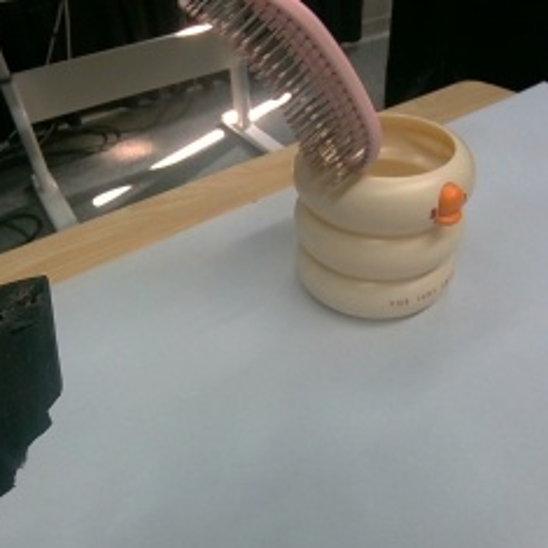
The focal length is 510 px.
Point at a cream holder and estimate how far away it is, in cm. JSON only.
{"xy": [381, 225], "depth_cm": 26.5}
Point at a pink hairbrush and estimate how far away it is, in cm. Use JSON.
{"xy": [274, 31], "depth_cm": 19.9}
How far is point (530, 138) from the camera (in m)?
0.482
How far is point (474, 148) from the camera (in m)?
0.478
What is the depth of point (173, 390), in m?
0.289
